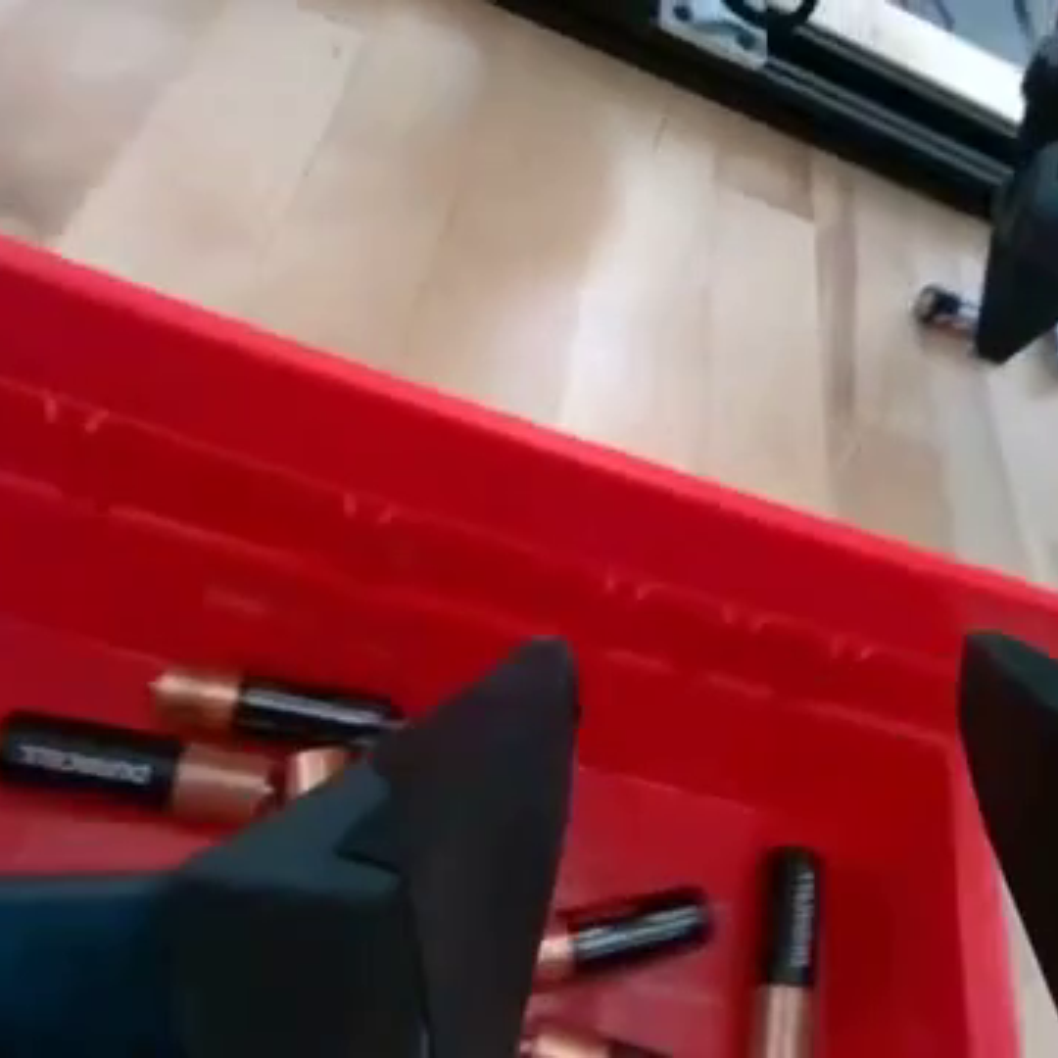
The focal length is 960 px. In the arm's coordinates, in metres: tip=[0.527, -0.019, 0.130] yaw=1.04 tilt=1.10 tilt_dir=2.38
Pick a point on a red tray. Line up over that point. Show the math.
Red tray: at (612, 530)
Going straight down, the gripper lands at: (481, 962)
Error right in the picture ≈ -0.006 m, after correcting for the viewing angle (in raw pixels, the point is right of the landing spot)
Error up in the picture ≈ 0.048 m
Picture right, in the arm's axes = (cos(yaw), sin(yaw)) = (cos(1.04), sin(1.04)) = (0.506, 0.862)
Picture up, in the arm's axes = (-sin(yaw), cos(yaw)) = (-0.862, 0.506)
Move = error right × picture right + error up × picture up = -0.006 × (0.506, 0.862) + 0.048 × (-0.862, 0.506) = (-0.044, 0.019) m
Target = tip + move = (0.527, -0.019) + (-0.044, 0.019) = (0.483, 0.000) m
Distance to move = √((-0.044)² + 0.019²) = 0.048 m
Lined up before the move (within 0.02 m)? 0.048 ≥ 0.02, so no
